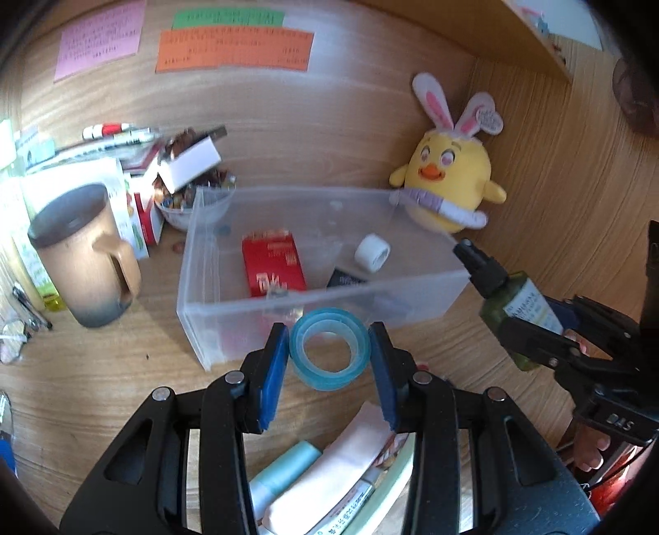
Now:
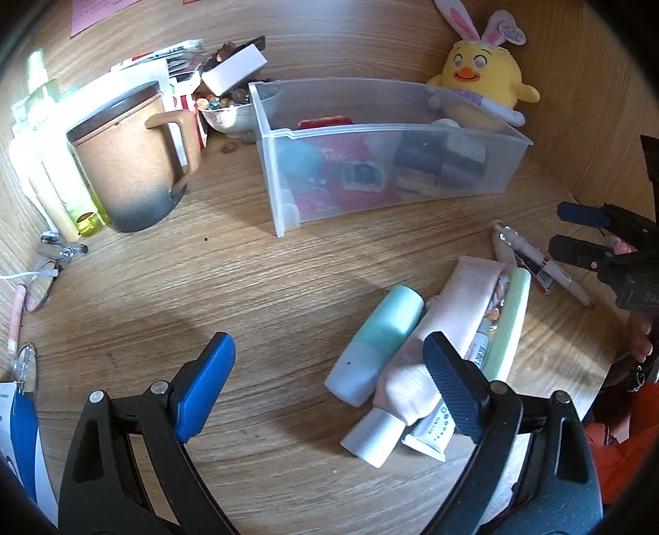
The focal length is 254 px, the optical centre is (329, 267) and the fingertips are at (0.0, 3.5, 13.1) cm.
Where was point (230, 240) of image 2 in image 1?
[166, 364]
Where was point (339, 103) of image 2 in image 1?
[288, 212]
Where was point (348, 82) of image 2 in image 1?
[297, 193]
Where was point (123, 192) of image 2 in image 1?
[77, 299]
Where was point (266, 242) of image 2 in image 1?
[195, 373]
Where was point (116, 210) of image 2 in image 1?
[73, 309]
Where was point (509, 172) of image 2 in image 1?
[446, 302]
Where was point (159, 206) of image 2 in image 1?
[109, 312]
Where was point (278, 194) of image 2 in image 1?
[199, 346]
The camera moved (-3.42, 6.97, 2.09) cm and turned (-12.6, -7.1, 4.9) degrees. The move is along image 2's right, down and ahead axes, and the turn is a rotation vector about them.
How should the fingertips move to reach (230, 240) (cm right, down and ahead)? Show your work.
Same point in image 1: (166, 364)
Lens distortion: too large to triangulate
Depth by eye ≈ 17.4 cm
Right of the camera ≈ -7.2 cm
Down from the camera ≈ -1.9 cm
From the fingertips = (right, down, depth) - fingertips = (-7.2, -1.9, 17.4) - (0.0, 3.5, 13.1) = (-7.2, -5.4, 4.3) cm
Would closing now pinch that exact spot? no
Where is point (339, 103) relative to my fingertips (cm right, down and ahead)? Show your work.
Same point in image 1: (288, 212)
Lens distortion: too large to triangulate
Depth by eye ≈ 25.0 cm
Right of the camera ≈ 1.1 cm
Down from the camera ≈ -19.0 cm
From the fingertips = (right, down, depth) - fingertips = (1.1, -19.0, 25.0) - (0.0, 3.5, 13.1) = (1.1, -22.5, 11.9) cm
Would closing now pinch that exact spot? no
